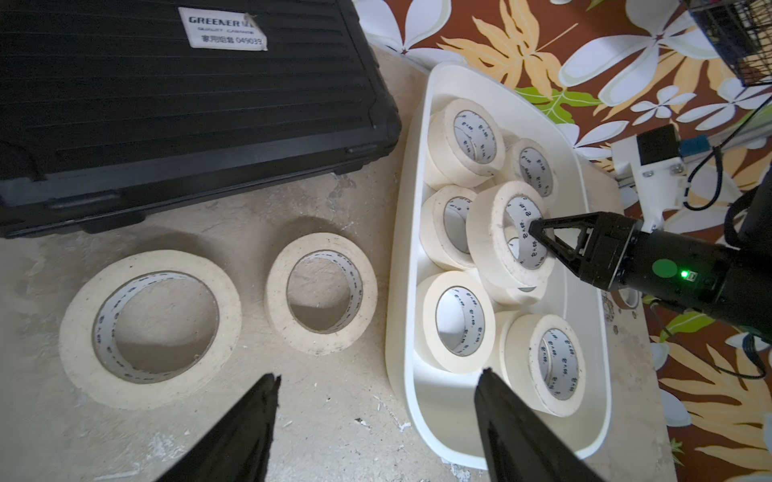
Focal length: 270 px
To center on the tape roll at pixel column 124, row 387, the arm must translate left.
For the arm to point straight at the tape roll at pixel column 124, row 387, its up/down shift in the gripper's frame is 9.4 cm down.
